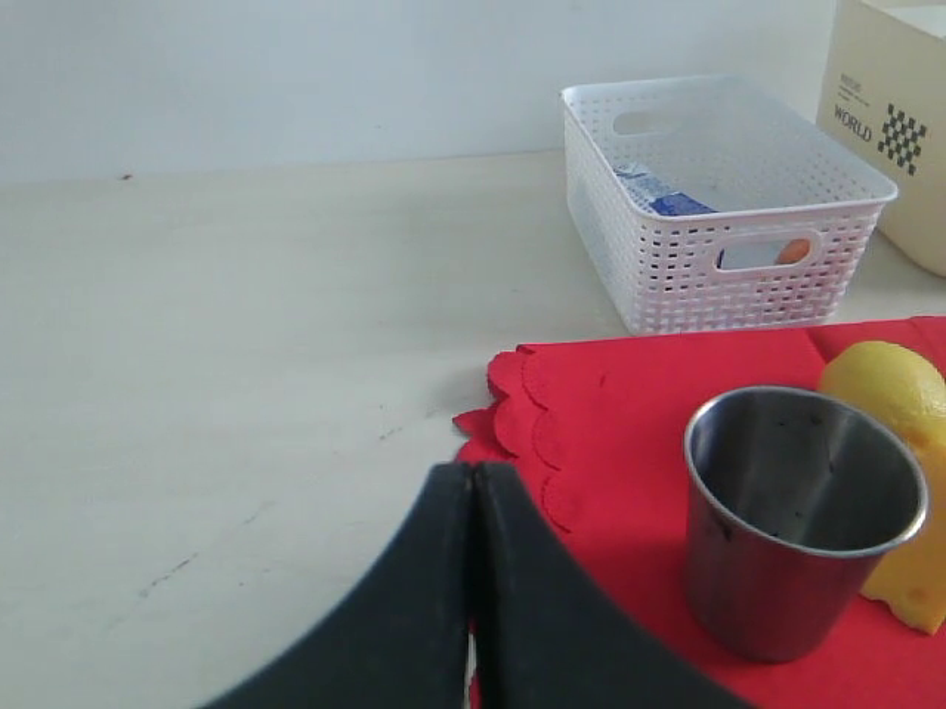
Q1. how far in front of the tool tip is the lemon seen at (881, 377), along the approach
Tell me briefly.
A1. About 7.7 inches, forward only.

Q2. left or right of the gripper, the cup seen at (806, 488)? Tell me briefly.
A2. My answer: right.

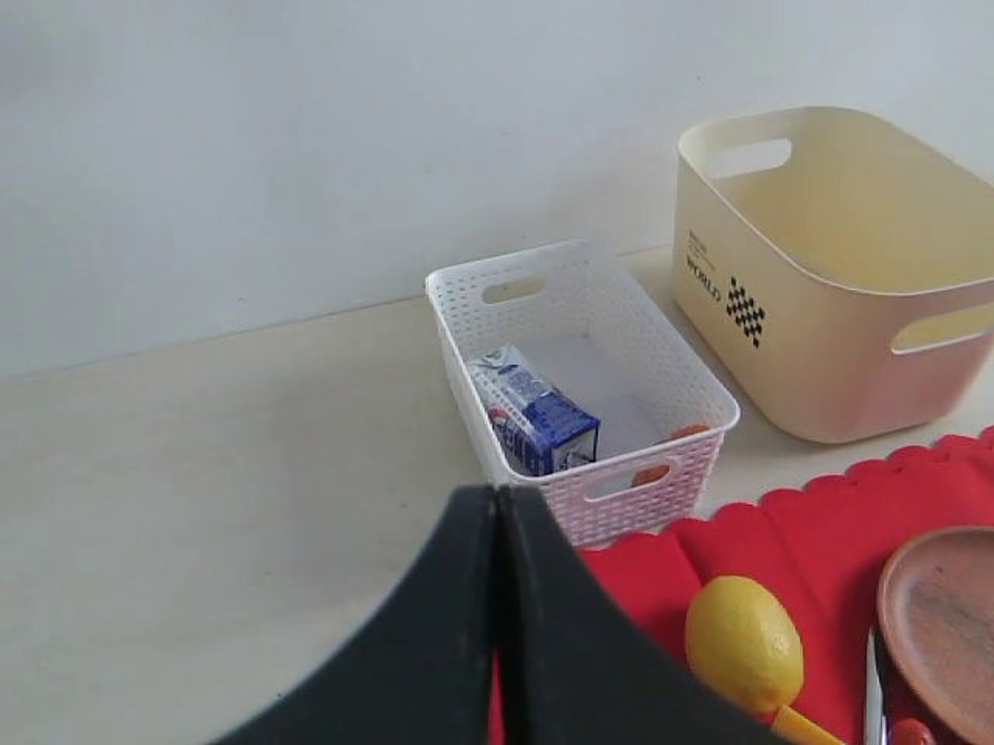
Q3. how far in front of the tool tip is the lemon seen at (743, 643), along the approach
Tell me briefly.
A3. About 7.8 inches, forward only.

Q4. left or right of the gripper, the lemon seen at (743, 643)? Tell me briefly.
A4. My answer: right.

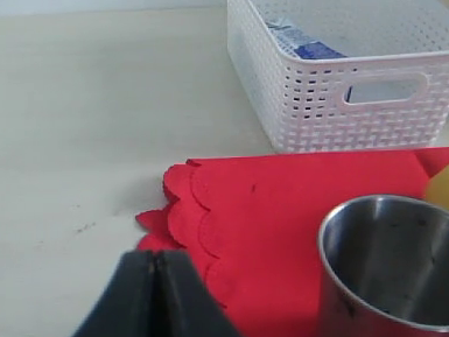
Q5. how far in front of the tool tip is the cup seen at (413, 276), along the approach
Tell me briefly.
A5. About 5.8 inches, forward only.

Q6. left or right of the gripper, the cup seen at (413, 276)? Tell me briefly.
A6. My answer: right.

